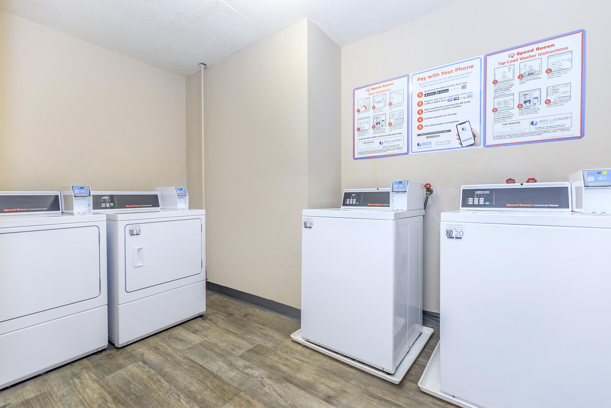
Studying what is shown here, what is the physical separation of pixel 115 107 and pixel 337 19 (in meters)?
2.16

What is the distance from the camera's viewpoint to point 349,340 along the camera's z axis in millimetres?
1657

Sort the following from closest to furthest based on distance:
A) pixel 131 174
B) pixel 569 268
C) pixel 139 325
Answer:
1. pixel 569 268
2. pixel 139 325
3. pixel 131 174

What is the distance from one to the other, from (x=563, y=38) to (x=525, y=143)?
2.07 ft

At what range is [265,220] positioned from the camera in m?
2.44

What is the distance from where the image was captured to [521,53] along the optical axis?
5.84 feet

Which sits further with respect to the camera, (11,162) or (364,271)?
(11,162)

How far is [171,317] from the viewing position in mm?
2102

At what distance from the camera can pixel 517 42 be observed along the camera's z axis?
5.87ft

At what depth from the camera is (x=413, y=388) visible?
1445 mm

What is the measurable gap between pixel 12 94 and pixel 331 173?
2.49 meters

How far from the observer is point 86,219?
1718mm

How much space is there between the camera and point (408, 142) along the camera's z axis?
7.20 feet

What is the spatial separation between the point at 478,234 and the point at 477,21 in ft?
5.20

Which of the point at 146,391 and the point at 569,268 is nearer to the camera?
the point at 569,268

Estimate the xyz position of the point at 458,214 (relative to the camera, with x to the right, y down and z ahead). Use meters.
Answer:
(0.72, 0.05, 1.31)

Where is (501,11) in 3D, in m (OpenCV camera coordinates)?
(1.29, -1.27, 1.83)

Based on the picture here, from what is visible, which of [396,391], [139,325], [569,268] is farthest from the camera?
[139,325]

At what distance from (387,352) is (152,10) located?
2.81 m

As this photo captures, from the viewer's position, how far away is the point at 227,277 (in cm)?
278

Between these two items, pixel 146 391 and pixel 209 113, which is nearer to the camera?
pixel 146 391

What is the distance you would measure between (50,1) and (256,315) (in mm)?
2767

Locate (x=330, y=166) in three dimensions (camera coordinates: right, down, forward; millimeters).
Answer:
(221, -322, 2416)
